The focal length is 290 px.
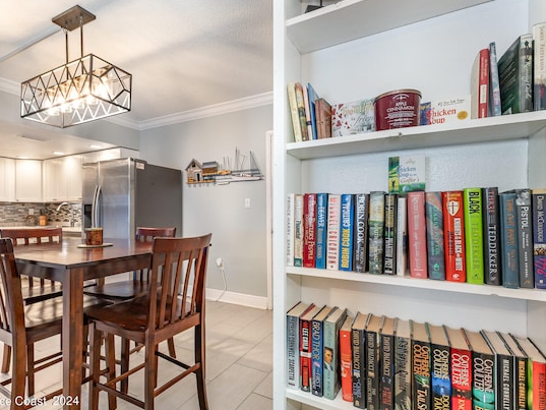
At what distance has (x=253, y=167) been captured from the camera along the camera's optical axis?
10.9 feet

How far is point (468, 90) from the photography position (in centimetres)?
94

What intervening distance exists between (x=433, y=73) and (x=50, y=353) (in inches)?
115

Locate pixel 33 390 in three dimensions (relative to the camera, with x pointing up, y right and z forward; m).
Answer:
(-1.03, -1.34, 1.59)

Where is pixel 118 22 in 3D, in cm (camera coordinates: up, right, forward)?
(124, -106, 196)

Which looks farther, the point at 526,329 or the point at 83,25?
the point at 83,25

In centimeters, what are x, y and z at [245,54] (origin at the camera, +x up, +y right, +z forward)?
(126, -23, 244)

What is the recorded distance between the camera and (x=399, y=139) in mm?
884

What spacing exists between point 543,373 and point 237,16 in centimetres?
226

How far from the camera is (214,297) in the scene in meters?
3.56

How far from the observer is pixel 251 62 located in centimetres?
257

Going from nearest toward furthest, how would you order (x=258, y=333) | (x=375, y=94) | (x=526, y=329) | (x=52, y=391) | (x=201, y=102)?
(x=526, y=329), (x=375, y=94), (x=52, y=391), (x=258, y=333), (x=201, y=102)

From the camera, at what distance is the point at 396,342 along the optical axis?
0.86 m

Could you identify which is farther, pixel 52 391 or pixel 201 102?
pixel 201 102

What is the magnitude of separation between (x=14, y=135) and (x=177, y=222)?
204 cm

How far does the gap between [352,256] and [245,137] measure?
2715 mm

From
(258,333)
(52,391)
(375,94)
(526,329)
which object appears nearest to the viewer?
(526,329)

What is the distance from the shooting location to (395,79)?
1039mm

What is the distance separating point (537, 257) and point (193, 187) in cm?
345

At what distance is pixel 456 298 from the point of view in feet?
3.12

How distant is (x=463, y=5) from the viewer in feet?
3.05

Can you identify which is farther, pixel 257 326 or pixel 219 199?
pixel 219 199

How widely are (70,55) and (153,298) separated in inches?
89.4
